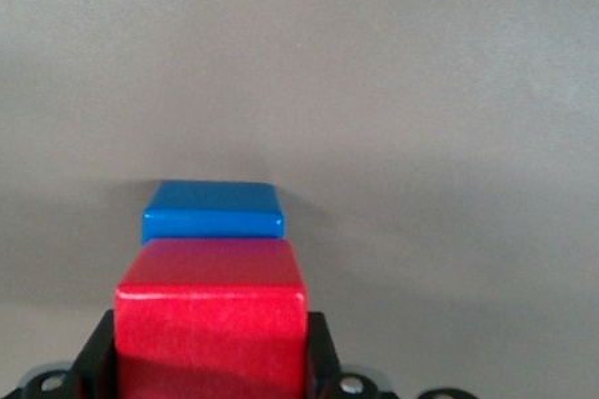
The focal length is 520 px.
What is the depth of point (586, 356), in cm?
24.8
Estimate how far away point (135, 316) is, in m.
0.133
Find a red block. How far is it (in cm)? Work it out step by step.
Location: (212, 311)
Edges: (118, 351), (303, 351)
Size in pixels = 303 - 118 = 185 px
True size: about 4.8 cm
Distance from the camera = focal length * true size / size in pixels = 520 * 4.8 / 185 = 13.5 cm
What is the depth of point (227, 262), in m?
0.153
